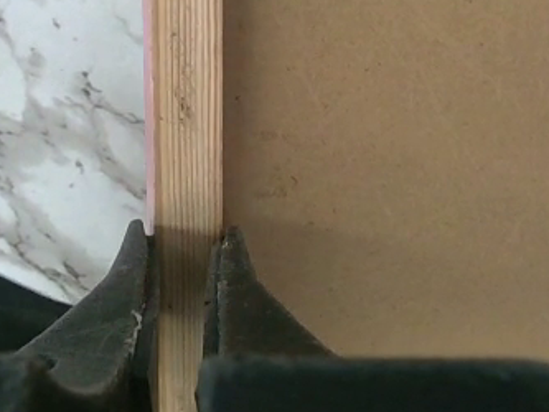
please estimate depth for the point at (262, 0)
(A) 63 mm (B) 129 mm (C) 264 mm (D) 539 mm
(B) 129 mm
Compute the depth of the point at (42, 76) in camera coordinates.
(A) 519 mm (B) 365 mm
(B) 365 mm
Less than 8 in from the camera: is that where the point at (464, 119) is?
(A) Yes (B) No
(A) Yes
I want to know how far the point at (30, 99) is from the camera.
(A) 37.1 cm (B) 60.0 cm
(A) 37.1 cm
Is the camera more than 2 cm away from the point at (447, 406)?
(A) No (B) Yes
(B) Yes
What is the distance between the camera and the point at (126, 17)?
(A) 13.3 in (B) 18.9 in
(A) 13.3 in
